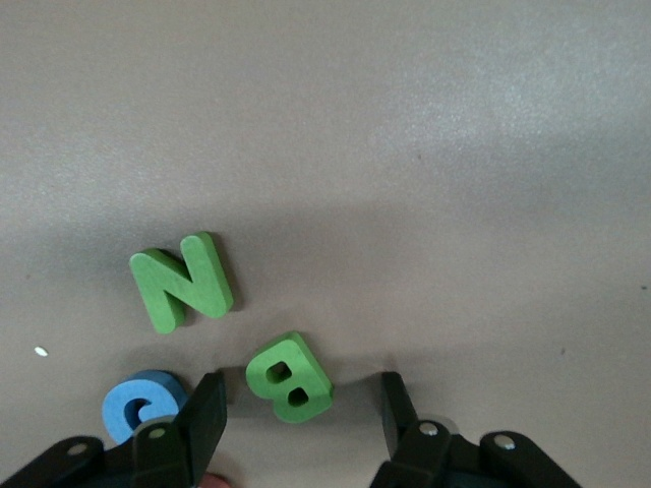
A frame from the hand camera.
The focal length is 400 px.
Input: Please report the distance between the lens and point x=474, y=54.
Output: 13.2 cm
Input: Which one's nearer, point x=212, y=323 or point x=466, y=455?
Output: Point x=466, y=455
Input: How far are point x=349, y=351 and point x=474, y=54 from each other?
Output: 11.5 cm
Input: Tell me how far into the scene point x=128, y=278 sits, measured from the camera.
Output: 15.1 cm
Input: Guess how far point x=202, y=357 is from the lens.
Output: 15.4 cm
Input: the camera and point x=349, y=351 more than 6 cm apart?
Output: Yes
